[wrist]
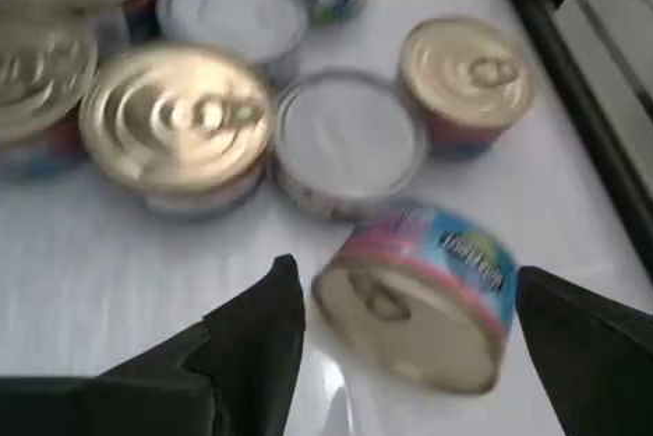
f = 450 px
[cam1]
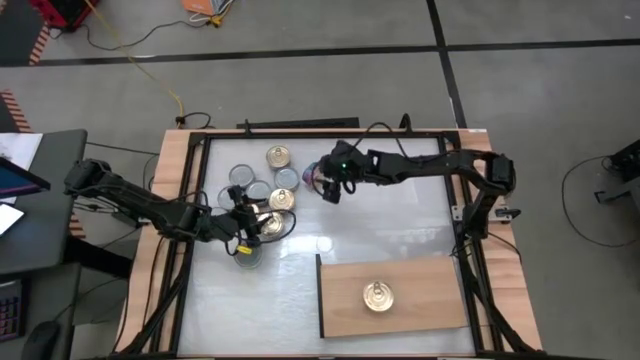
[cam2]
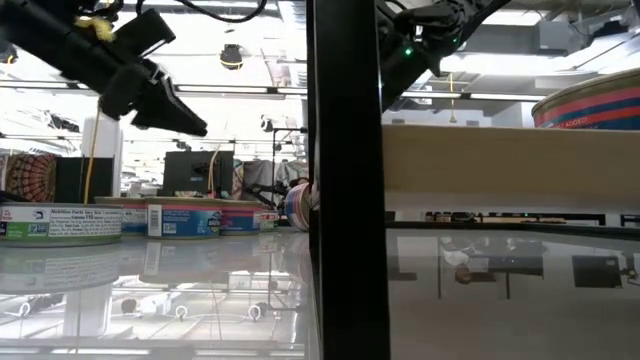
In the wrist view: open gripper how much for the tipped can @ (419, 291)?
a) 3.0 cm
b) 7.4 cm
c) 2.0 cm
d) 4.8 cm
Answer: b)
